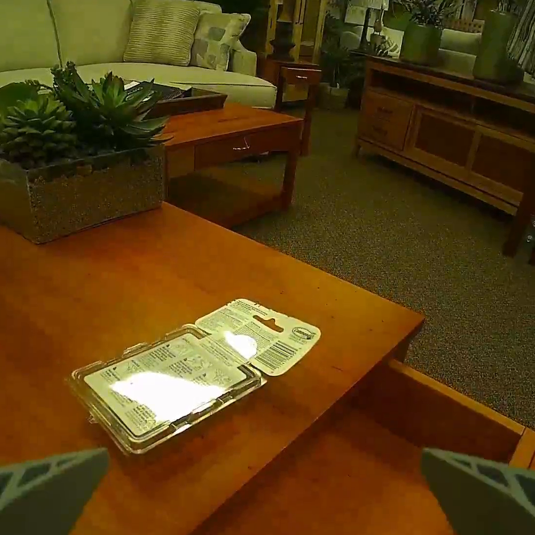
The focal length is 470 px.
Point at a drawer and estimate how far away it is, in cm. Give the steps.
Pixel: (384, 114)
Edges: (377, 142), (389, 96)
Apparent span = √((389 - 377)² + (142 - 96)²) = 48 px
Actual span ≈ 30.5 cm
Distance = focal length · actual span / apparent span = 470 · 30.5 / 48 = 298.6 cm
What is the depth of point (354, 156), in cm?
342.0
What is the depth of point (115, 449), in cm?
31.0
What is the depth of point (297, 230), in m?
2.169
